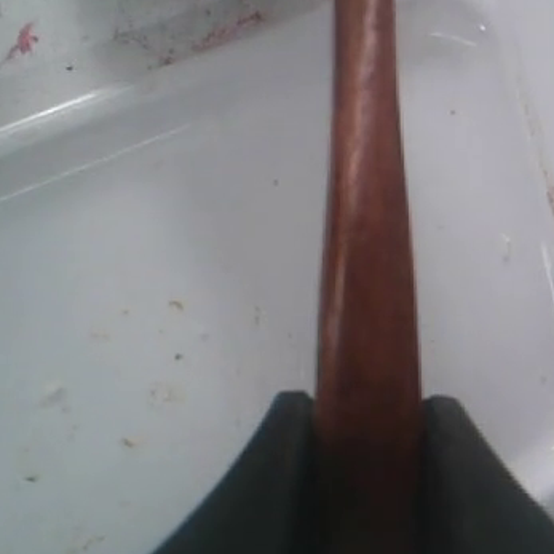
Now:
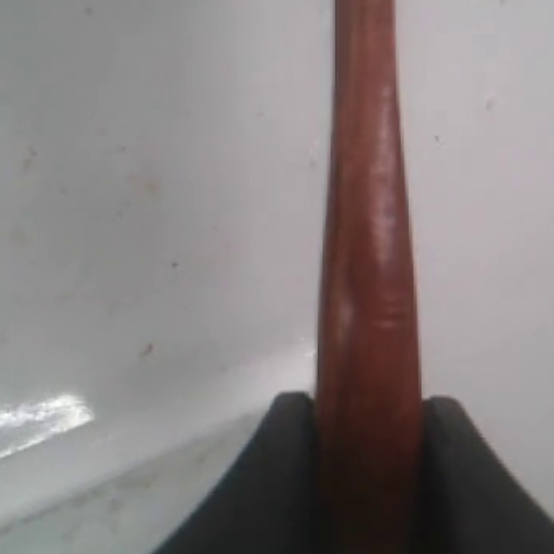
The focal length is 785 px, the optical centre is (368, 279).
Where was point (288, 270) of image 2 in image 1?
[497, 356]
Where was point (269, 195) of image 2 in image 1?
[458, 289]
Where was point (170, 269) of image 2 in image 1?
hidden
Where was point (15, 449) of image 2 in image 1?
out of view
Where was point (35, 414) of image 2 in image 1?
hidden
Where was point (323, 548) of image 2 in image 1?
on the gripper
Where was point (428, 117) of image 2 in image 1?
out of view
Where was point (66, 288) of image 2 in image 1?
hidden
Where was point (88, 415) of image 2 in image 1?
hidden
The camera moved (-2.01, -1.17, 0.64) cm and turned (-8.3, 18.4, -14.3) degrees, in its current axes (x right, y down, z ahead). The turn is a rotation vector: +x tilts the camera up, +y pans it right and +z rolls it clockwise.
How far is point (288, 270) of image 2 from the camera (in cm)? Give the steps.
In image 1: (497, 356)
Lens distortion: small
Without the rotation = (497, 356) rotated by (8.3, -18.4, 14.3) degrees = (236, 240)
Shift in x = 236 - 288 = -52 px
Pixels from centre = 236 - 368 = -132 px
Depth = (focal length * move right - pixels from centre * move ahead) / shift = (785 * (-2.01) - (-132) * 0.64) / (-52) = (-1577.85 - (-84.48)) / (-52) = -1493.37 / (-52) = 28.7 cm
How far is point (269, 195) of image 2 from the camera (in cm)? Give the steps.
In image 1: (458, 289)
Lens distortion: small
Without the rotation = (458, 289) rotated by (8.3, -18.4, 14.3) degrees = (214, 165)
Shift in x = 214 - 269 = -55 px
Pixels from centre = 214 - 368 = -154 px
Depth = (focal length * move right - pixels from centre * move ahead) / shift = (785 * (-2.01) - (-154) * 0.64) / (-55) = (-1577.85 - (-98.56)) / (-55) = -1479.29 / (-55) = 26.9 cm
